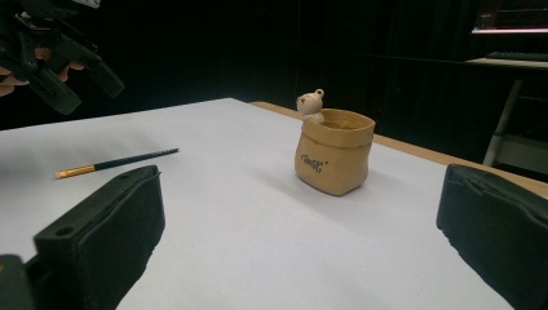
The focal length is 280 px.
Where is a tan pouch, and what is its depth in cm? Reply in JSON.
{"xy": [334, 147], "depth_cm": 28.6}
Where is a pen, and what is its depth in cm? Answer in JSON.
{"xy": [111, 164], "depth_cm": 36.0}
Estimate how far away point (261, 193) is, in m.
0.314
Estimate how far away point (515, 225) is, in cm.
6.4
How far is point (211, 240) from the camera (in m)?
0.240
